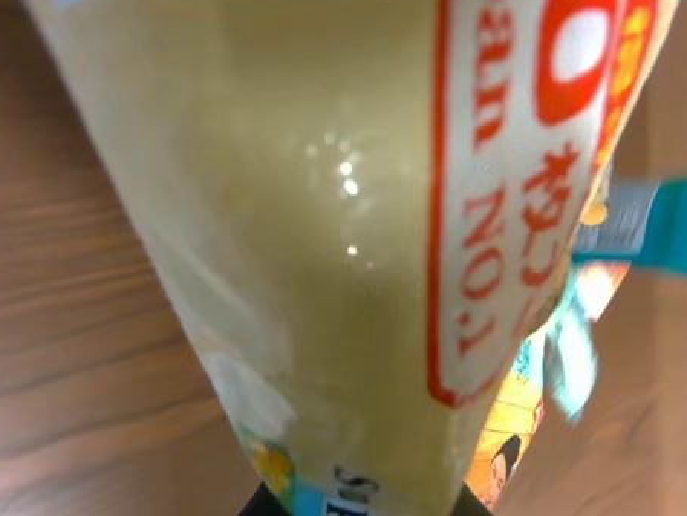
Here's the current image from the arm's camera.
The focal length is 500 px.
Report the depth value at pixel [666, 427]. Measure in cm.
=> That's 61.2cm.
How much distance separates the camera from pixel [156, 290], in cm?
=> The camera is 23.3cm from pixel [156, 290].
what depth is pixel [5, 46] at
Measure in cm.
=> Its depth is about 19.0cm.
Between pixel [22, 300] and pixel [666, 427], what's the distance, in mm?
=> approx 701mm
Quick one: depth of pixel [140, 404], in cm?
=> Maybe 23.0cm.
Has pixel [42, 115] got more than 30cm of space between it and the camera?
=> No
